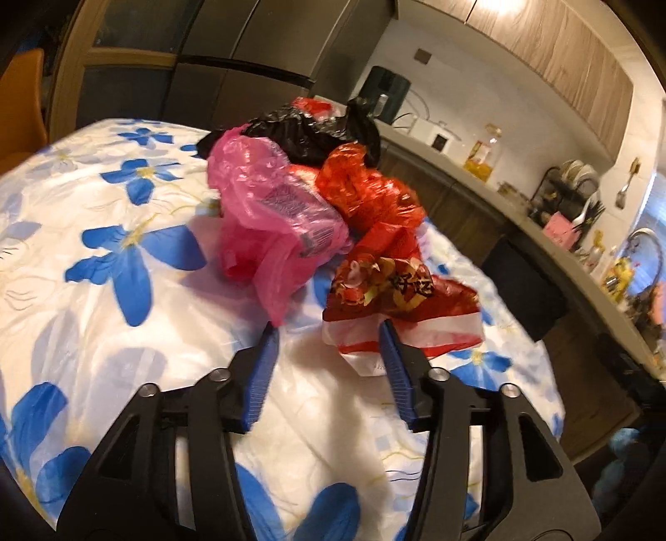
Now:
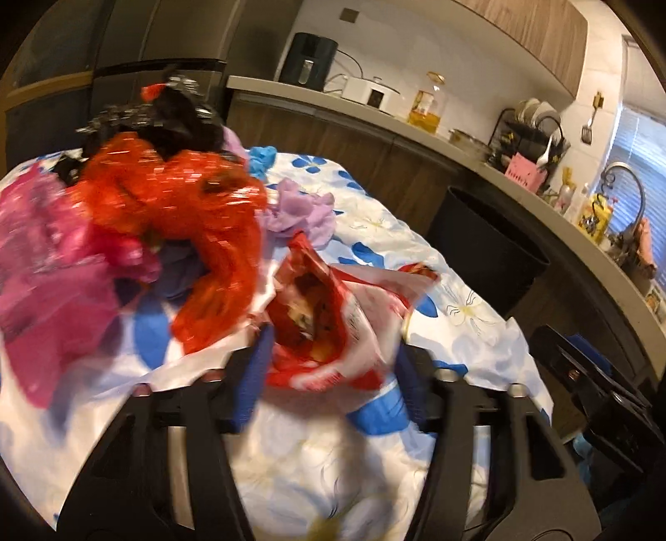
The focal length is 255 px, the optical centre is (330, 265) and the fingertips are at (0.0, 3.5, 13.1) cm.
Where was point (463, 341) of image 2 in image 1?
[507, 346]
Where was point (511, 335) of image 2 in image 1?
[538, 352]
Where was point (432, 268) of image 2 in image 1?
[487, 294]
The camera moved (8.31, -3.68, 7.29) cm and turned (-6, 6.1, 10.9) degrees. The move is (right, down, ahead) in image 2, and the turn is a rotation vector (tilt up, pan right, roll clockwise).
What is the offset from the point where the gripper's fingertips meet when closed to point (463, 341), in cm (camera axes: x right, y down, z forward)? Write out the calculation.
In image 1: (507, 346)
Lens distortion: large, but it has little effect on this depth
Without the rotation = (507, 346) rotated by (6, -6.1, -10.9) degrees = (475, 284)
Parallax in y = 284 - 341 = -57 px
Pixels from centre = 284 - 265 = 19 px
Depth = (focal length * move down - pixels from centre * move ahead) / parallax = (255 * (-3.68) - 19 * 7.29) / (-57) = (-938.4 - 138.51) / (-57) = -1076.91 / (-57) = 18.9 cm
Right of the camera ≈ 11.4 cm
Down from the camera ≈ 6.5 cm
Offset = (right, down, depth) - fingertips = (11.4, 6.5, 18.9) - (0.0, 3.5, 13.1) = (11.4, 3.0, 5.8) cm
Would closing now pinch that exact spot? no
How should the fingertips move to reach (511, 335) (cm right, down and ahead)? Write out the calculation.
In image 1: (538, 352)
Lens distortion: large, but it has little effect on this depth
Without the rotation = (538, 352) rotated by (6, -6.1, -10.9) degrees = (501, 284)
Parallax in y = 284 - 335 = -51 px
Pixels from centre = 284 - 265 = 19 px
Depth = (focal length * move down - pixels from centre * move ahead) / parallax = (255 * (-3.68) - 19 * 7.29) / (-51) = (-938.4 - 138.51) / (-51) = -1076.91 / (-51) = 21.1 cm
Right of the camera ≈ 19.2 cm
Down from the camera ≈ 7.5 cm
Offset = (right, down, depth) - fingertips = (19.2, 7.5, 21.1) - (0.0, 3.5, 13.1) = (19.2, 4.0, 8.0) cm
Would closing now pinch that exact spot? no
